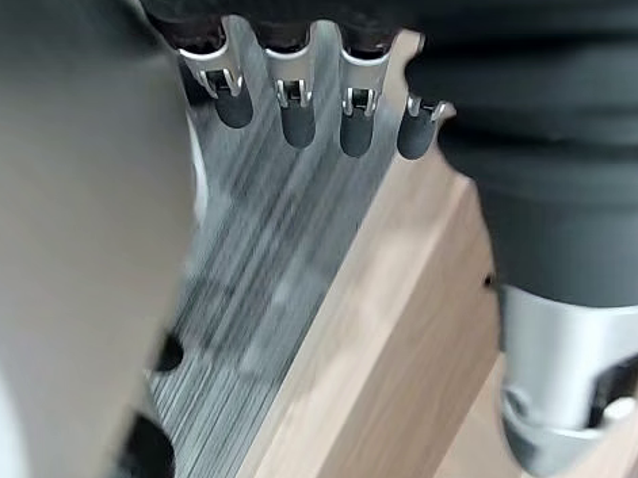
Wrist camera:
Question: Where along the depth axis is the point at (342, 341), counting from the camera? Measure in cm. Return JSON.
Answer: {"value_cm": 66.6}

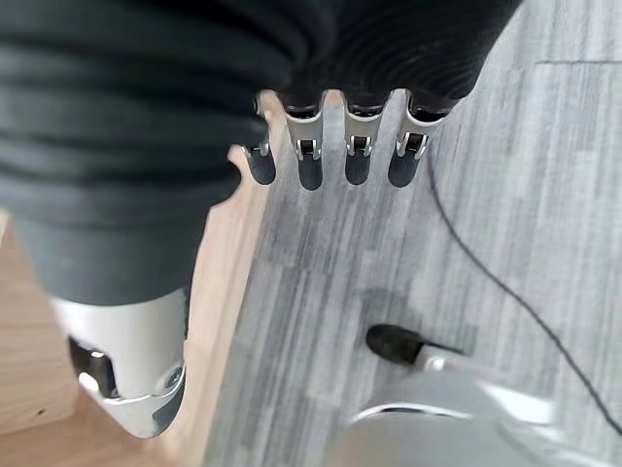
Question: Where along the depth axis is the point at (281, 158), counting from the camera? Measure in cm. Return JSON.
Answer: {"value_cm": 75.7}

